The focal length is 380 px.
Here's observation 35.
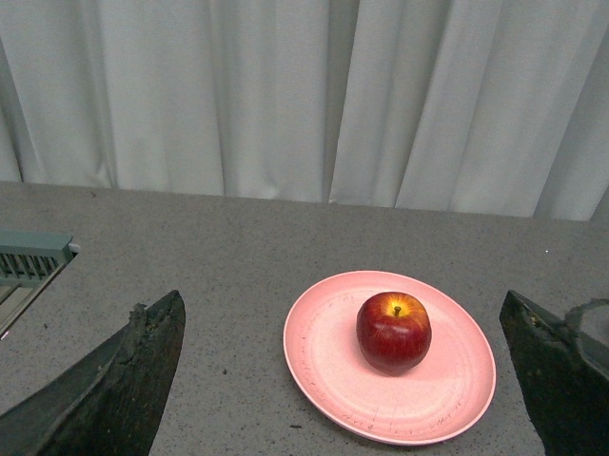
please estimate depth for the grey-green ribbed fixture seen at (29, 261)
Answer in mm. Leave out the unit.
580
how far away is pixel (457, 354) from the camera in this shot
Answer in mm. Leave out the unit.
423
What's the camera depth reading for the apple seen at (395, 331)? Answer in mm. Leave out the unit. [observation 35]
367
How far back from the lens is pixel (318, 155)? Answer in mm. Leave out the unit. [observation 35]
670
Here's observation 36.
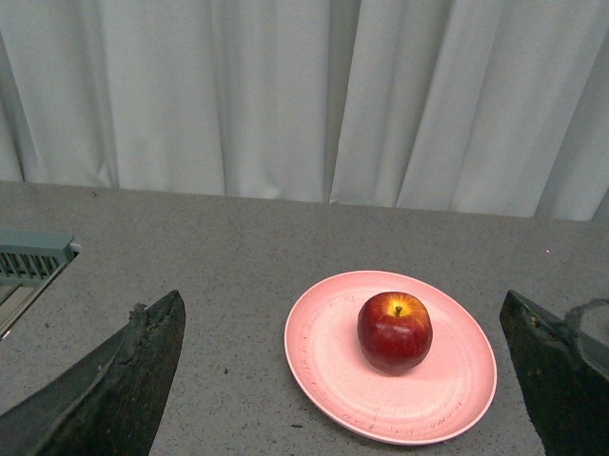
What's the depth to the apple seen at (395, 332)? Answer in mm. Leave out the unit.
367
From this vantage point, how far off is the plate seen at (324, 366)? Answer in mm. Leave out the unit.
405
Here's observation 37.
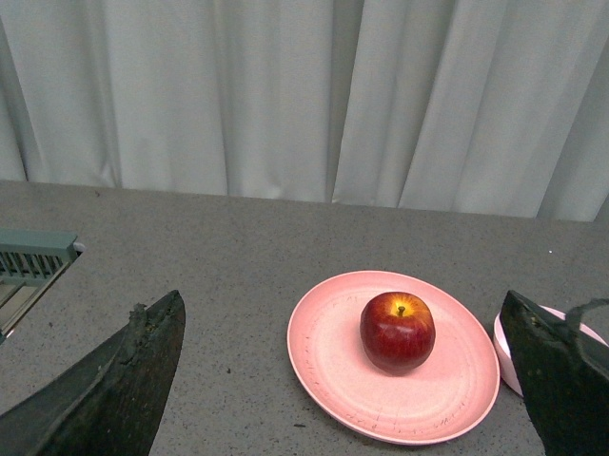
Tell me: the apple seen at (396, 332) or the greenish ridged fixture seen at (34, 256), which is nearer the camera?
apple
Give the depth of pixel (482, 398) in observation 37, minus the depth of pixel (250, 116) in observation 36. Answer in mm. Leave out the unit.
-274
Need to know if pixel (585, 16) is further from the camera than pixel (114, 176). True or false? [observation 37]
false
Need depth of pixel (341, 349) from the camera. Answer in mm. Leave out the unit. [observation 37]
427
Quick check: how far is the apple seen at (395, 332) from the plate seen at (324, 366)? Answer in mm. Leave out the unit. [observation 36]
89
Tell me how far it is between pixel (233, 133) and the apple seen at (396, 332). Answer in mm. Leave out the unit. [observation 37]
459
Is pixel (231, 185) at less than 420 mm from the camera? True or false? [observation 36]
false
